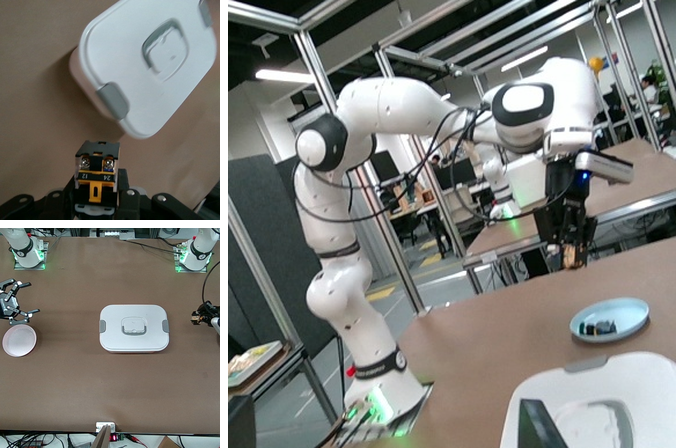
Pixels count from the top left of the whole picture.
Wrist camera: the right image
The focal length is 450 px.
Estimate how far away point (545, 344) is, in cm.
111.3
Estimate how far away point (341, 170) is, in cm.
89.8
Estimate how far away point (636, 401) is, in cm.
57.3
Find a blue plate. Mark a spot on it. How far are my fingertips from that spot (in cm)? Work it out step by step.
Where the fingertips would meet: pixel (391, 408), depth ≈ 16.4 cm
Blue plate: pixel (609, 319), depth ≈ 108.5 cm
Forward = object depth - fingertip depth = 108.5 - 16.4 = 92.1 cm
Right of the fingertips ≈ 46.9 cm
Down from the fingertips ≈ 12.0 cm
Straight-line distance = sqrt(forward^2 + right^2 + down^2) = sqrt(92.1^2 + 46.9^2 + 12.0^2) = 104.0 cm
